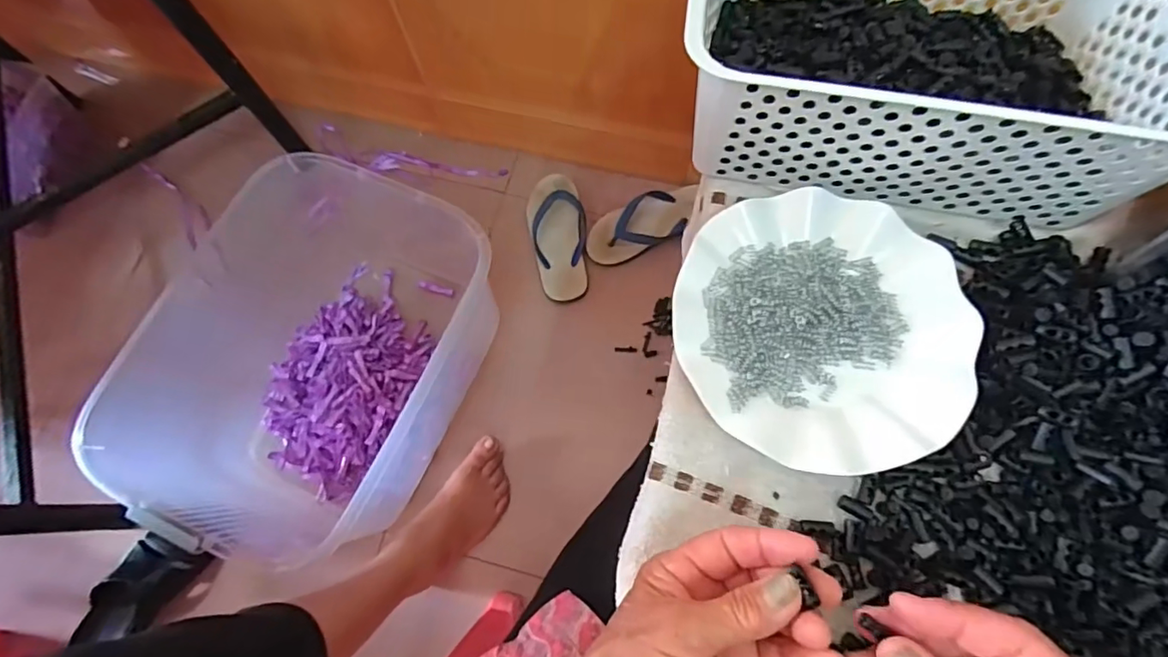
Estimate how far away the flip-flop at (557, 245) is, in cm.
92.7
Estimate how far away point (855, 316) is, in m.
0.336
